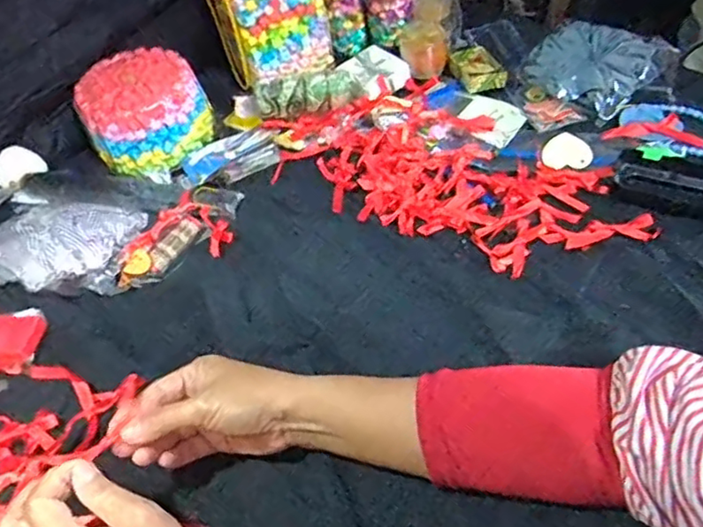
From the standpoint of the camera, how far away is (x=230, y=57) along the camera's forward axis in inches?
30.29

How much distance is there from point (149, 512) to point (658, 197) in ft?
1.650

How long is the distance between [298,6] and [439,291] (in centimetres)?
37.6

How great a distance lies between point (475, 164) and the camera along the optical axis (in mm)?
626

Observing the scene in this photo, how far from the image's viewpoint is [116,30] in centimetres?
67.2

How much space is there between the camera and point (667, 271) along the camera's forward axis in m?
0.516

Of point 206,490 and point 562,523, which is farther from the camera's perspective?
point 206,490

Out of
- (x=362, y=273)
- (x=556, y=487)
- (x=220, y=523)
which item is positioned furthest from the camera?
(x=362, y=273)

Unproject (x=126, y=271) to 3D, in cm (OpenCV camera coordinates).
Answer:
(-20.8, 0.8, 58.1)

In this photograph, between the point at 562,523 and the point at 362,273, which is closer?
the point at 562,523

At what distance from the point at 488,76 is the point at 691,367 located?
436 millimetres

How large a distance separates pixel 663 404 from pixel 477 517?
146 millimetres

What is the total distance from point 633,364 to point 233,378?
0.891 ft

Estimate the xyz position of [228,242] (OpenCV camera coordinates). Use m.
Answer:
(-0.119, -0.020, 0.604)

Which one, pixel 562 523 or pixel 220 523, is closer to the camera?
pixel 562 523

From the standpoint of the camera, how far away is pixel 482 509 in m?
0.414

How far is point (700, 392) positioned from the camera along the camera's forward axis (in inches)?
13.58

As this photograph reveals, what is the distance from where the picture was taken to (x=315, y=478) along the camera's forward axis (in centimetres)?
44.5

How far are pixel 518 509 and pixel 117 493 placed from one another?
0.846ft

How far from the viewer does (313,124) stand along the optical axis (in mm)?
692

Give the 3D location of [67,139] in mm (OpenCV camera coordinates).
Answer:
(-317, -139, 708)

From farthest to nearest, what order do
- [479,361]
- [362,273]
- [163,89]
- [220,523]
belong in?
1. [163,89]
2. [362,273]
3. [479,361]
4. [220,523]

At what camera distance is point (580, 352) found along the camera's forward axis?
484mm
